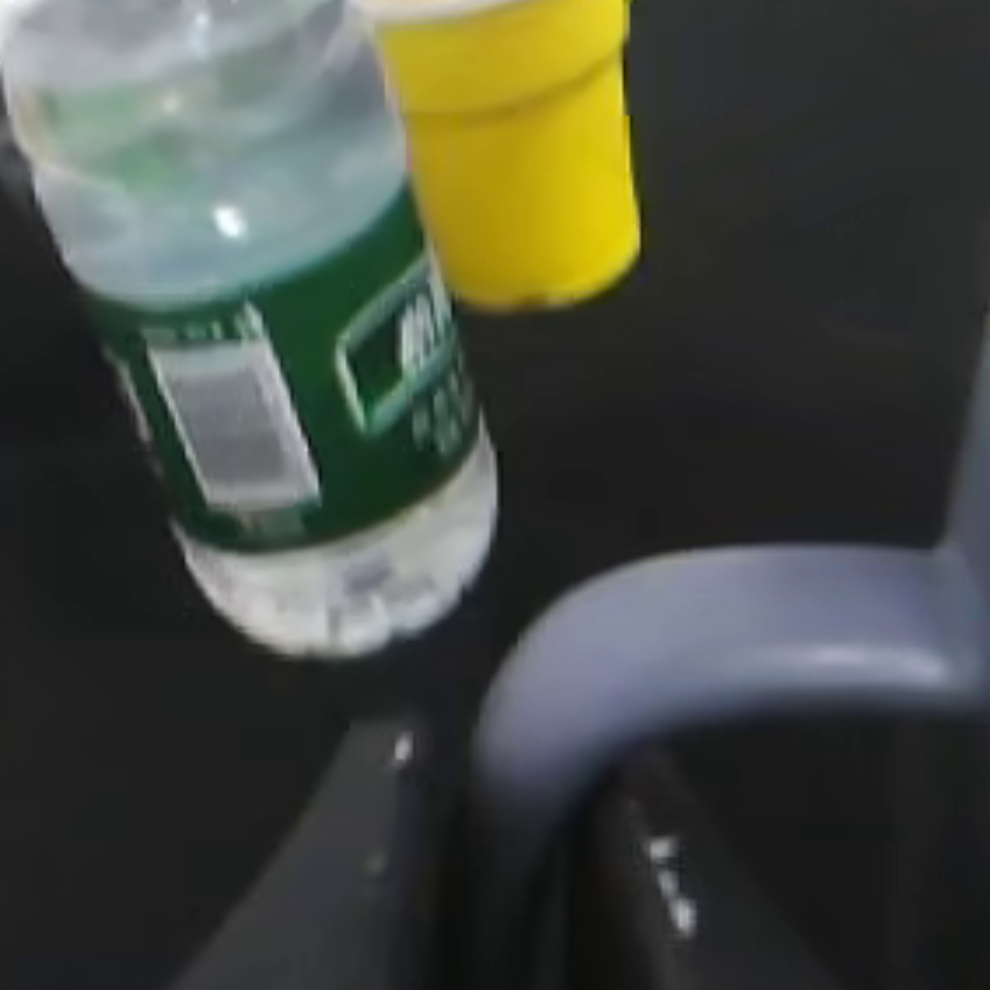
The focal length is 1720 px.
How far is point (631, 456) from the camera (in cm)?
32.8
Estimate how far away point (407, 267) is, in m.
0.279
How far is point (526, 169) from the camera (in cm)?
36.3
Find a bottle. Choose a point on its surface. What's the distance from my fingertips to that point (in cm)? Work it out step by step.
Where the fingertips would meet: at (501, 901), depth ≈ 12.0 cm
Bottle: at (194, 82), depth ≈ 25.0 cm
Forward = object depth − fingertip depth = 25.0 − 12.0 = 13.0 cm
Right of the fingertips ≈ -4.2 cm
Down from the fingertips ≈ -8.0 cm
Total distance = √(forward² + right² + down²) = √(13.0² + (-4.2)² + (-8.0)²) = 15.8 cm
